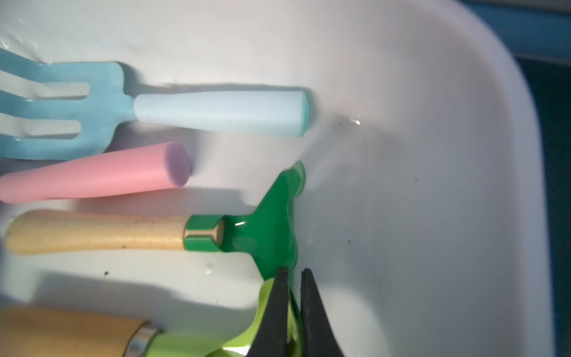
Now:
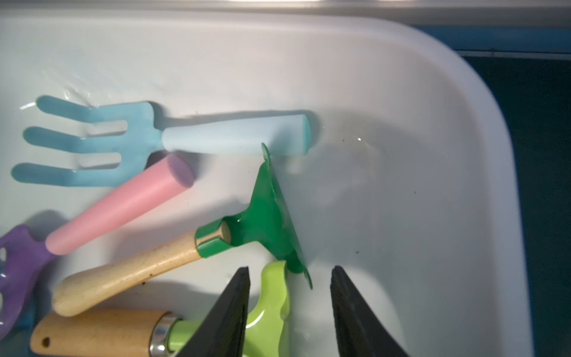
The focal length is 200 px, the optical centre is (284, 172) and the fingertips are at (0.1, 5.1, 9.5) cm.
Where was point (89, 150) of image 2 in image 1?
[38, 115]
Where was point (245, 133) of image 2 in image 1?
[235, 109]
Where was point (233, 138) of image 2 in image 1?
[221, 113]
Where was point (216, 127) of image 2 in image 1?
[200, 99]
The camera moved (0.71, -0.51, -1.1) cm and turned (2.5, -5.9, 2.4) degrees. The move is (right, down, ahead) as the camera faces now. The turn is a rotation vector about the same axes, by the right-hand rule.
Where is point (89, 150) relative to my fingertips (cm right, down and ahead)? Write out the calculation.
Same point in image 1: (38, 115)
Lens distortion: small, but non-square pixels can throw off triangulation
Depth ≈ 15.9 cm
Right of the camera ≈ -15.6 cm
Down from the camera ≈ -1.6 cm
From the fingertips = (right, down, depth) − fingertips = (-15.6, -1.6, 15.9) − (0.1, 5.1, 9.5) = (-15.7, -6.7, 6.4) cm
If I closed now, would that point be between the fingertips? no
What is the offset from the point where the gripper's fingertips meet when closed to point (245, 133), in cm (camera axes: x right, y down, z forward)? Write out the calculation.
Same point in image 1: (235, 109)
Lens distortion: small
Corrected for the turn = (235, 109) rotated by (-2.5, 5.9, -2.4) degrees = (255, 121)
Shift in y = 121 − 133 = -12 px
Pixels from centre = 121 − 172 = -51 px
Depth = (focal length × move down − pixels from centre × move ahead) ÷ shift = (200 × (-0.51) − (-51) × (-1.1)) ÷ (-12) = (-102 − 56.1) ÷ (-12) = -158.1 ÷ (-12) = 13.2 cm
Right of the camera ≈ -2.5 cm
Down from the camera ≈ -2.4 cm
From the fingertips = (right, down, depth) − fingertips = (-2.5, -2.4, 13.2) − (0.1, 5.1, 9.5) = (-2.6, -7.5, 3.7) cm
If I closed now, would that point be between the fingertips? no
